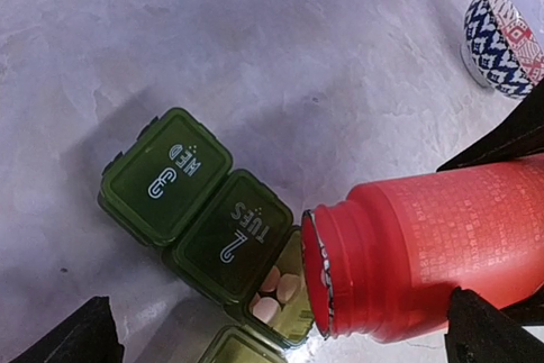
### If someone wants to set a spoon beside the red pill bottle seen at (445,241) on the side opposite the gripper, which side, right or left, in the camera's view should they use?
right

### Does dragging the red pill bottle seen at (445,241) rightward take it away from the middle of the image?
yes

